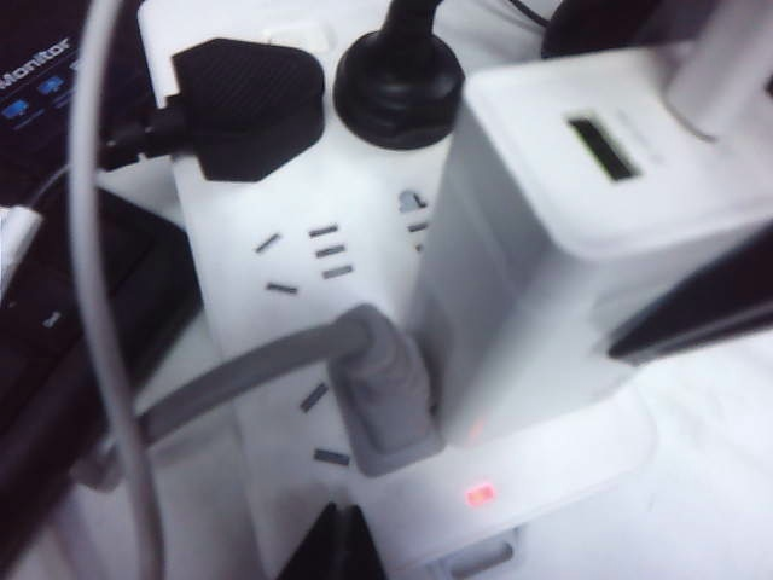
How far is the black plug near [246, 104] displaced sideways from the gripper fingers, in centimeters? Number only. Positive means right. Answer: -2.9
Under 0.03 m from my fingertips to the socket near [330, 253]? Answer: no
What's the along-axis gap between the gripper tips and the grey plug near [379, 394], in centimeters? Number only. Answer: 0.9
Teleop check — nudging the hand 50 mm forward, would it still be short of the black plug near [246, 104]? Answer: yes
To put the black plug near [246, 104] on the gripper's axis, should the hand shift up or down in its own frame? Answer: up
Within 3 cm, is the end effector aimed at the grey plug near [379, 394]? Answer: yes
